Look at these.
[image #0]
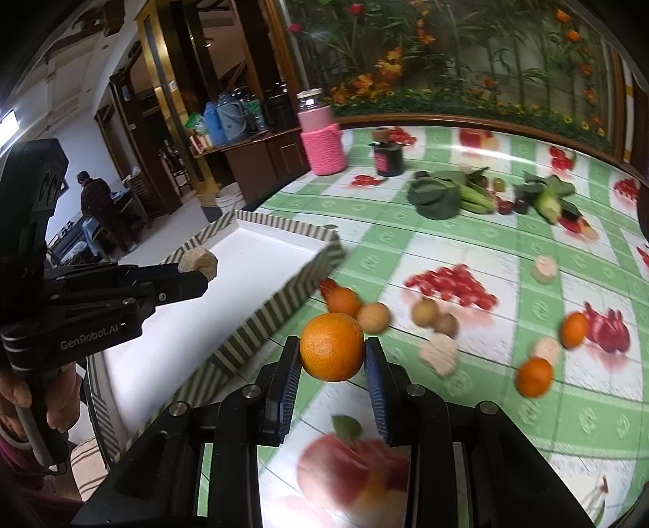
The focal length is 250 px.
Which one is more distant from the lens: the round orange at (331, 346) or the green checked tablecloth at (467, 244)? The green checked tablecloth.
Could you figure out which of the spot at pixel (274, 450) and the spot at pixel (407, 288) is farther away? The spot at pixel (407, 288).
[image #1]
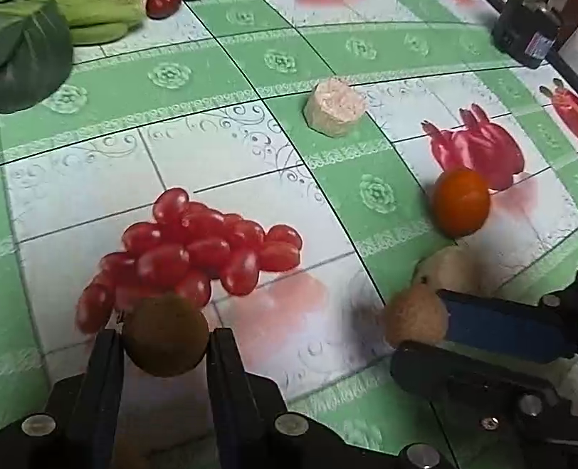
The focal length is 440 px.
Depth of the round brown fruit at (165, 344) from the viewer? 10.8 centimeters.
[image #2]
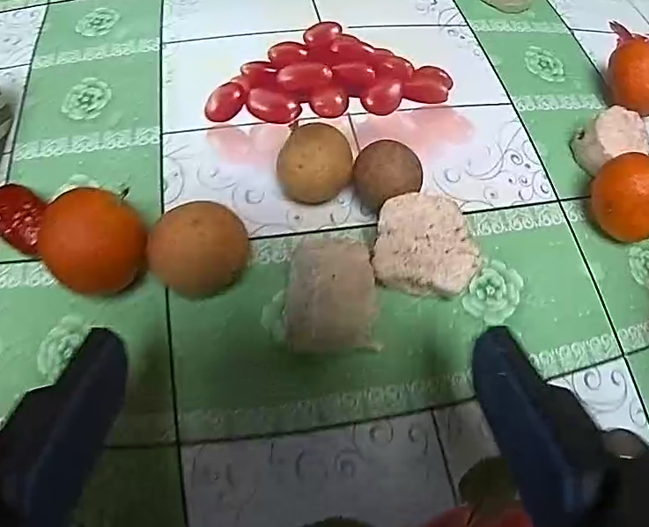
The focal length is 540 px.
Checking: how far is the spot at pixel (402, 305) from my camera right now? 15.9 centimeters.
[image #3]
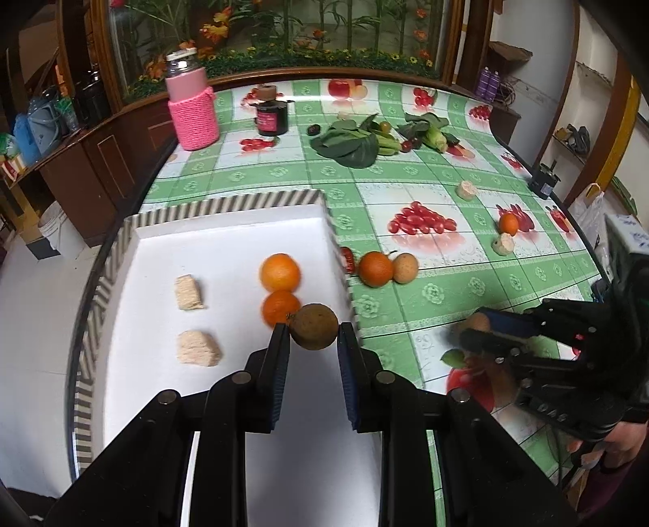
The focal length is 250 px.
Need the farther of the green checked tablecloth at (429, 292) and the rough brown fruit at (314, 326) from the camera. The green checked tablecloth.
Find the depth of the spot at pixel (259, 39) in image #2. 20.8 centimeters.
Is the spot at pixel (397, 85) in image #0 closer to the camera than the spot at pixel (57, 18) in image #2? No.
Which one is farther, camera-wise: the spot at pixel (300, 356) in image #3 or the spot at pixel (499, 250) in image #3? The spot at pixel (499, 250) in image #3.
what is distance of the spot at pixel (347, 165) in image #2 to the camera 16.1 centimeters.
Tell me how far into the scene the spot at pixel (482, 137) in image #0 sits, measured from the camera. 38.7 centimeters.
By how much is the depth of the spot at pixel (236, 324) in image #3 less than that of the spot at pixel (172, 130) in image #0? 143.1 centimeters.
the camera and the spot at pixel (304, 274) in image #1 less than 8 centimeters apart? No.
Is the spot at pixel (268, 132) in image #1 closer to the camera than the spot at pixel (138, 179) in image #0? Yes.
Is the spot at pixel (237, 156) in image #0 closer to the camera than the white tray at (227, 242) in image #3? No.
